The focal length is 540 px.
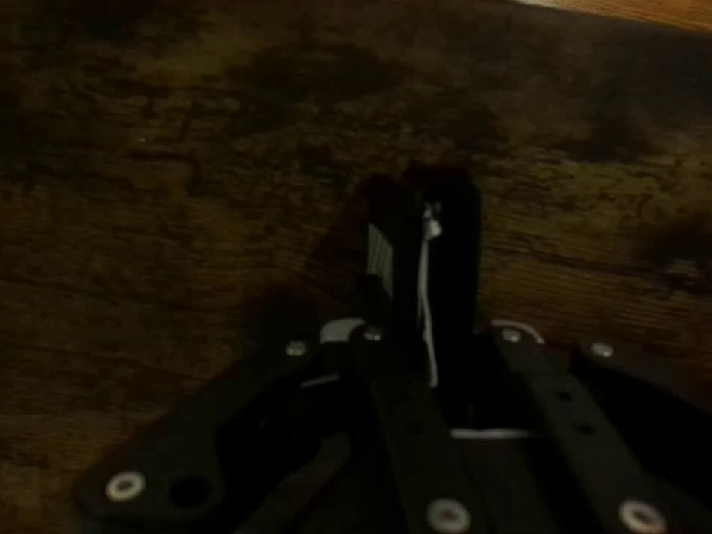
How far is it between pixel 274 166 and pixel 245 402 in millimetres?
125

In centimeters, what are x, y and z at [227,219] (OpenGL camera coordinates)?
(-5.1, 1.9, -21.0)

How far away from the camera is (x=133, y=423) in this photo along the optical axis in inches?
8.84

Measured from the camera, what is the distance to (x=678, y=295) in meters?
0.227

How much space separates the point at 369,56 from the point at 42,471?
0.719 feet

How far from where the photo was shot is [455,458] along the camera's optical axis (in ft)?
0.264

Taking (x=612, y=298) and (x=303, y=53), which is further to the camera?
(x=612, y=298)

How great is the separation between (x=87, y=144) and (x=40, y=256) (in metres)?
0.049

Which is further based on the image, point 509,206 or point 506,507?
point 509,206

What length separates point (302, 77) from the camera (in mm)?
202

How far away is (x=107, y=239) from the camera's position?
209mm

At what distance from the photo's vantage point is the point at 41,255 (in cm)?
20.9

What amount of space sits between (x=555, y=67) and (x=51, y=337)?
223mm

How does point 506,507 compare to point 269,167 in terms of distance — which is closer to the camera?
point 506,507

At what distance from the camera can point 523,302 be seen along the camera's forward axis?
224 millimetres

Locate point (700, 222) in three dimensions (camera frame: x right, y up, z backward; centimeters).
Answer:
(13.2, 1.7, -22.1)

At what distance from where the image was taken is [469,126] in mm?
209
